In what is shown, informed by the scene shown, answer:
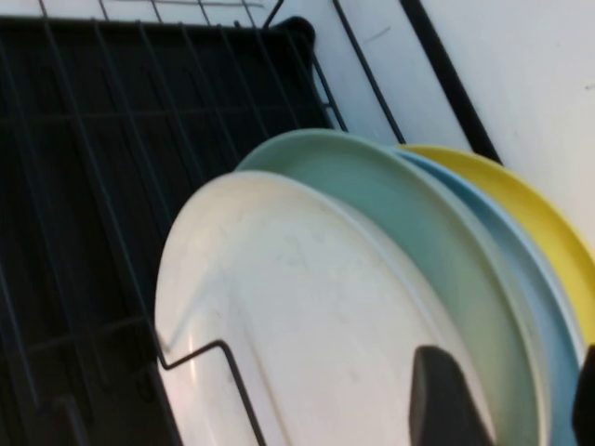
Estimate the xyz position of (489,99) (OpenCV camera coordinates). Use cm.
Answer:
(10.1, -6.6, 28.8)

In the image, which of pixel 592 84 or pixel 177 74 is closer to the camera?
pixel 592 84

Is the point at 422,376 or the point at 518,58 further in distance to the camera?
the point at 518,58

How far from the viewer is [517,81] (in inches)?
10.78

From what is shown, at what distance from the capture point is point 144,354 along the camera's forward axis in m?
0.303

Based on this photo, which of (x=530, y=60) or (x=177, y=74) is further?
(x=177, y=74)

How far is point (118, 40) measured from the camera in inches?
14.26

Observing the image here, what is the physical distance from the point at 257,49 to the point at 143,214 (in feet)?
0.504

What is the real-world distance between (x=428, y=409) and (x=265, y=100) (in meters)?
0.326

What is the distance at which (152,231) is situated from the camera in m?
0.330

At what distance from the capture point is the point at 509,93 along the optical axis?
278 millimetres

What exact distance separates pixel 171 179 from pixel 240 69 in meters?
0.099

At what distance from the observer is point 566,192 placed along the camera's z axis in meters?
0.263

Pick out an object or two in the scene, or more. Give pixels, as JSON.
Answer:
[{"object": "white plate", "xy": [297, 315]}]

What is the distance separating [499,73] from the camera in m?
0.281

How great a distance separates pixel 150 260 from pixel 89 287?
0.118 feet

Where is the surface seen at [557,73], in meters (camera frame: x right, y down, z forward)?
(0.122, -0.071, 0.258)

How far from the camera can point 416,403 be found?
0.093 metres
